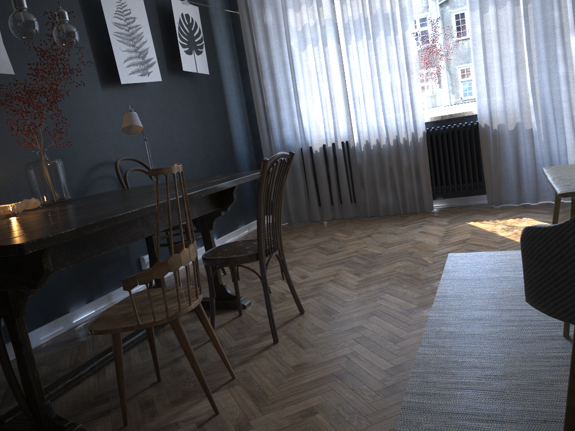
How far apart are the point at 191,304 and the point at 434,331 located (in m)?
1.01

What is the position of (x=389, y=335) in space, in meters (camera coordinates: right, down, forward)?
(0.43, 0.47, 2.09)

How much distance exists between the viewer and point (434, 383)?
65.3 inches

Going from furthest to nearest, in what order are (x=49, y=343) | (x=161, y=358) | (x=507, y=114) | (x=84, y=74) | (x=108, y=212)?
(x=507, y=114) → (x=84, y=74) → (x=49, y=343) → (x=161, y=358) → (x=108, y=212)

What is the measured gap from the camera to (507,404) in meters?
1.48

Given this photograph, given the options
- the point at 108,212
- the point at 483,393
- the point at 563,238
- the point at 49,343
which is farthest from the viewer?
the point at 49,343

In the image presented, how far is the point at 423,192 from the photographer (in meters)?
4.47

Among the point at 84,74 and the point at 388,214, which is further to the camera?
the point at 388,214

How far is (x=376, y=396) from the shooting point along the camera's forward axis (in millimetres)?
1642

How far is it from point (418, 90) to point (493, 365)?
313cm

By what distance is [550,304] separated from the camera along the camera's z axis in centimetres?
119

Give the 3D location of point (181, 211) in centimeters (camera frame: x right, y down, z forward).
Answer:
(-50, -6, 233)

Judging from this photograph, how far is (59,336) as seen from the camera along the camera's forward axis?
2.77 meters

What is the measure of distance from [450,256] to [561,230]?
6.51 ft

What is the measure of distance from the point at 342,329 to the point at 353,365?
1.18 feet

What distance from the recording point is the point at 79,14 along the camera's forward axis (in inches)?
125

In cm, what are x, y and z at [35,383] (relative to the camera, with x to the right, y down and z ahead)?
(-84, 53, 166)

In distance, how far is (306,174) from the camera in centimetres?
489

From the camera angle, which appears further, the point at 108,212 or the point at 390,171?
the point at 390,171

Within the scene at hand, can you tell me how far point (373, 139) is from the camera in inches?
179

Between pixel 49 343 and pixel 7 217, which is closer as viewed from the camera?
pixel 7 217

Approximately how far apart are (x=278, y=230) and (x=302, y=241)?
183 centimetres

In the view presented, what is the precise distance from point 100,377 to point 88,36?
2230 millimetres
